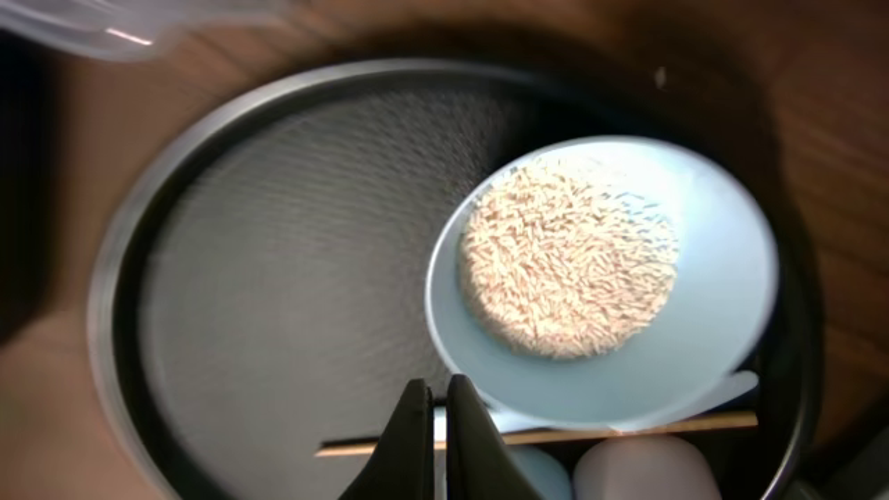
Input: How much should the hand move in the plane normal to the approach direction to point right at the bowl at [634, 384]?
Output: right: 8.6 cm, down: 6.7 cm
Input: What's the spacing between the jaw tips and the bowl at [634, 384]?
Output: 13.8 cm
